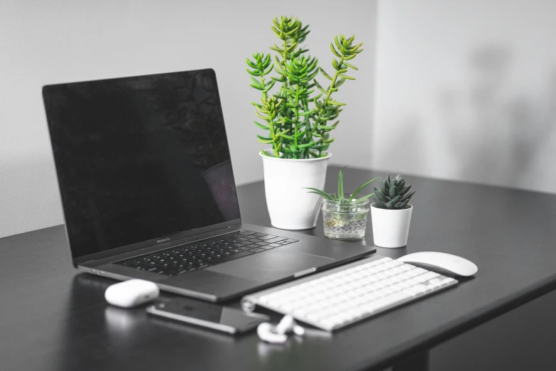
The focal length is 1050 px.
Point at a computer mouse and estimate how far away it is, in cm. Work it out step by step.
Position in the image: (442, 263)
Edges: (398, 258), (478, 269)
Apparent span = sqrt((478 - 398)**2 + (269 - 258)**2) = 81 px
Real span ~ 9.5 cm
Distance = focal length * real span / apparent span = 1050 * 9.5 / 81 = 123.1 cm
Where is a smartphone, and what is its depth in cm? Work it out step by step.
Position in the image: (208, 315)
Edges: (147, 307), (269, 320)
Apparent span = sqrt((269 - 147)**2 + (320 - 307)**2) = 123 px
Real span ~ 12.7 cm
Distance = focal length * real span / apparent span = 1050 * 12.7 / 123 = 108.4 cm
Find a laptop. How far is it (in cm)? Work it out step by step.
Position in the image: (167, 191)
Edges: (42, 89), (281, 282)
Apparent span = sqrt((281 - 42)**2 + (282 - 89)**2) = 307 px
Real span ~ 38.1 cm
Distance = focal length * real span / apparent span = 1050 * 38.1 / 307 = 130.3 cm
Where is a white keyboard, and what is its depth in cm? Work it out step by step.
Position in the image: (350, 291)
Edges: (243, 308), (456, 281)
Apparent span = sqrt((456 - 243)**2 + (308 - 281)**2) = 215 px
Real span ~ 23.3 cm
Distance = focal length * real span / apparent span = 1050 * 23.3 / 215 = 113.8 cm
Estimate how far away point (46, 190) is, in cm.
165.8
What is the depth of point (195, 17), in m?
1.826
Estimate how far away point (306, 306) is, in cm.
109.8
